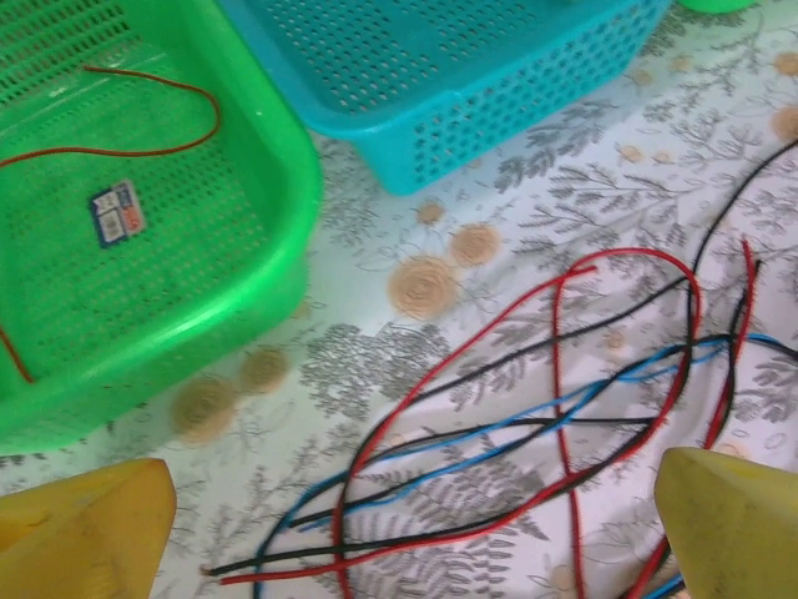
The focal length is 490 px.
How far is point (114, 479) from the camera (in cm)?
8.1
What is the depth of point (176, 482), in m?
0.264
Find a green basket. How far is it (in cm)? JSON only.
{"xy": [112, 323], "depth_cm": 31.1}
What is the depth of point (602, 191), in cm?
30.2
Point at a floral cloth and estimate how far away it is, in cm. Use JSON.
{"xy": [639, 162], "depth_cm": 30.7}
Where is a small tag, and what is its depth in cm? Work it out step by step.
Pixel: (115, 209)
Edge pixels: (95, 221), (140, 204)
Size in the image = √((140 - 95)² + (221 - 204)²) = 48 px
Physical size ≈ 3.4 cm
Depth = focal length × physical size / size in the image = 490 × 3.4 / 48 = 34.7 cm
